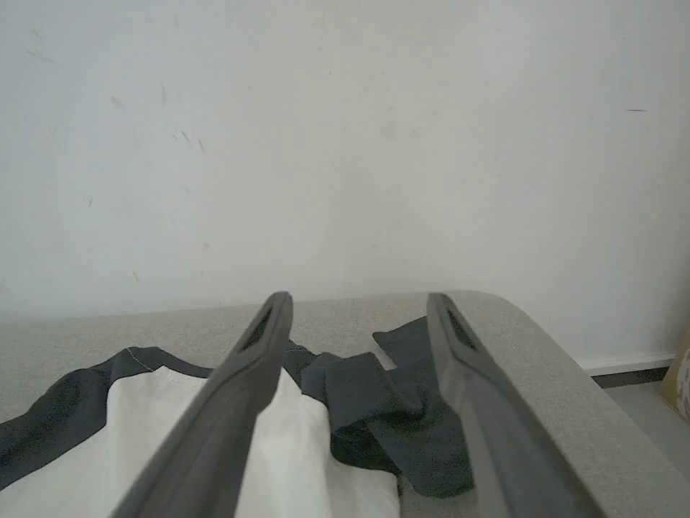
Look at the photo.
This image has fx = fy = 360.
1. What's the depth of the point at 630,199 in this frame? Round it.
The estimated depth of the point at 630,199 from the camera is 22 inches.
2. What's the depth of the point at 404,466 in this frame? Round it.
The estimated depth of the point at 404,466 from the camera is 9 inches.
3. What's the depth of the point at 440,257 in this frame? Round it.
The estimated depth of the point at 440,257 from the camera is 23 inches.
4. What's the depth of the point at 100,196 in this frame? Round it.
The estimated depth of the point at 100,196 from the camera is 20 inches.
